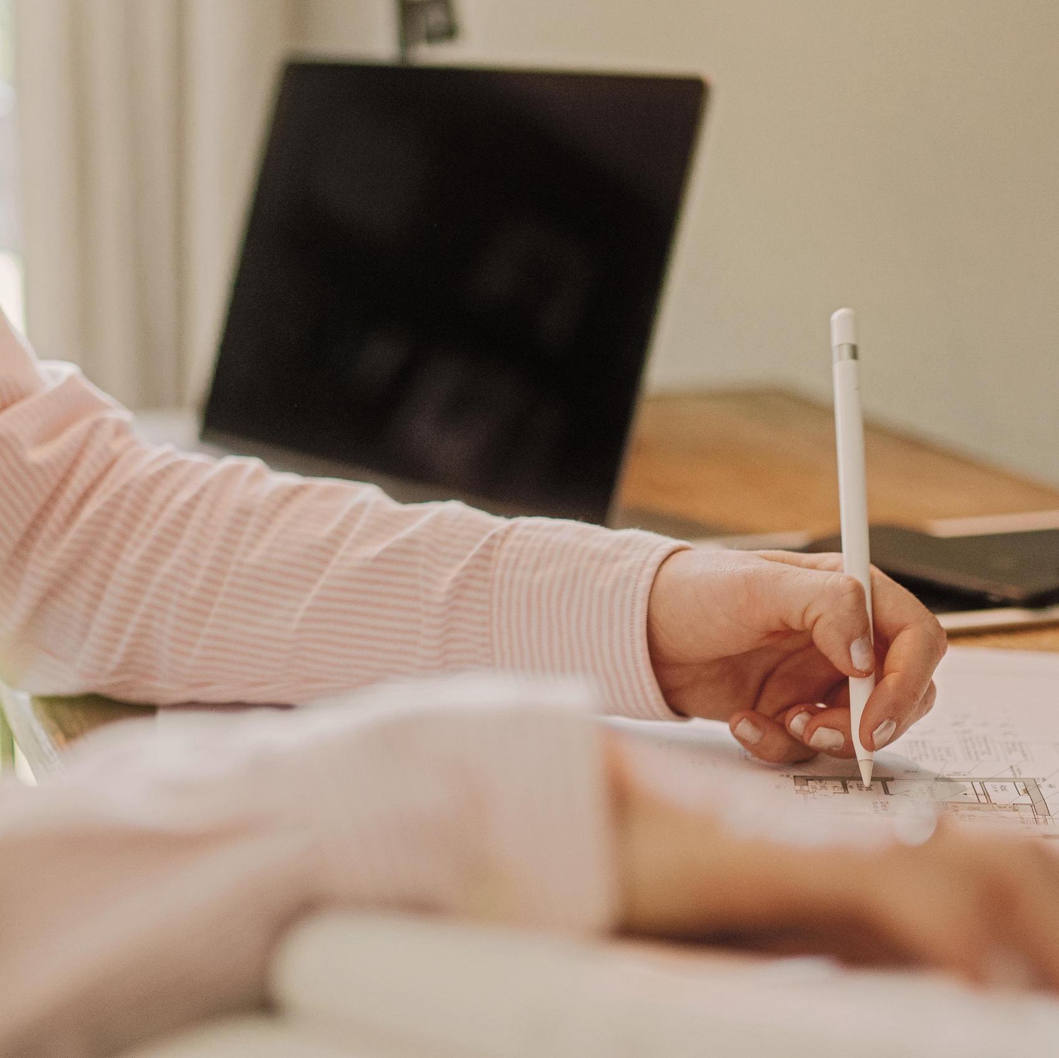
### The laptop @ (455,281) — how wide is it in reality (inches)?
13.2in

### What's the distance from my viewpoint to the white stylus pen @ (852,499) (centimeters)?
71.3cm

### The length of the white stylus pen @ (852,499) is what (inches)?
6.9in

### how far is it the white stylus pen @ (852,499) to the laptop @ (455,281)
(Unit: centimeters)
39.6cm

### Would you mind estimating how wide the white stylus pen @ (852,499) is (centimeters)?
0.9cm

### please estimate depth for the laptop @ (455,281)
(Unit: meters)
1.053m

